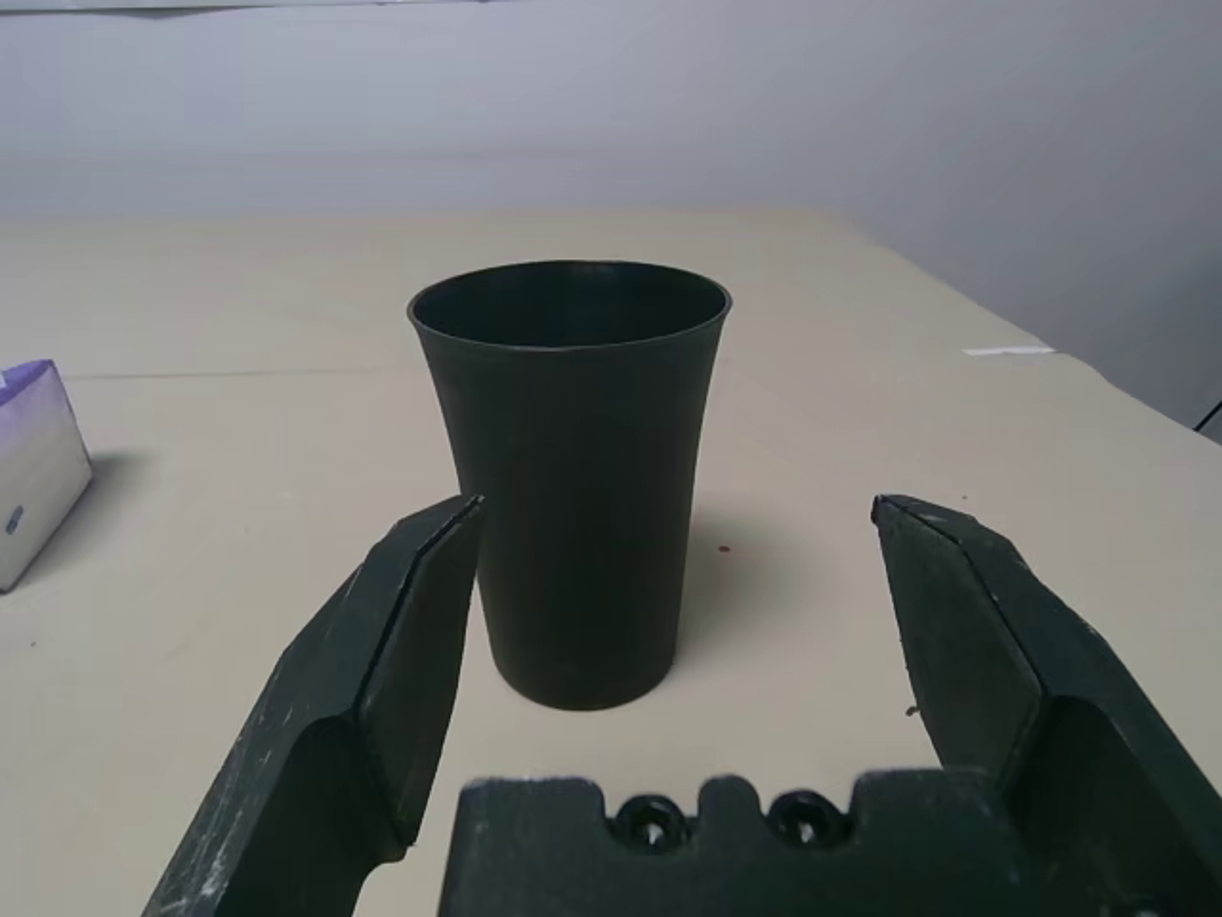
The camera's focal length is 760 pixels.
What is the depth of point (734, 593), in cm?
28.0
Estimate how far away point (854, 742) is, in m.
0.215
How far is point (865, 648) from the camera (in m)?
0.251
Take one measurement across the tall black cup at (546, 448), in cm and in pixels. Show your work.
Actual span ≈ 13.4 cm
Endpoints: (509, 682), (576, 261)
Span in the image = √((576 - 509)² + (682 - 261)²) = 426 px
